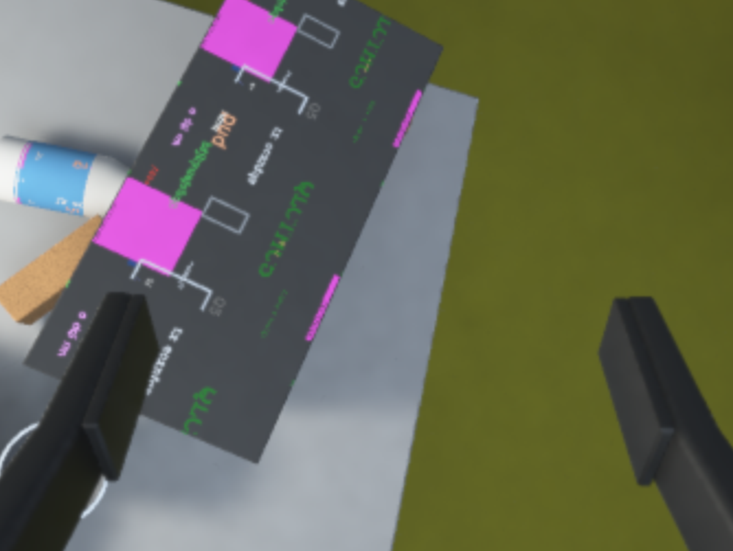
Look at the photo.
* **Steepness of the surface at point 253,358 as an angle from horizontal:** 0°
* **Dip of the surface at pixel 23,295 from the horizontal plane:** 0°
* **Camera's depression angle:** 75°
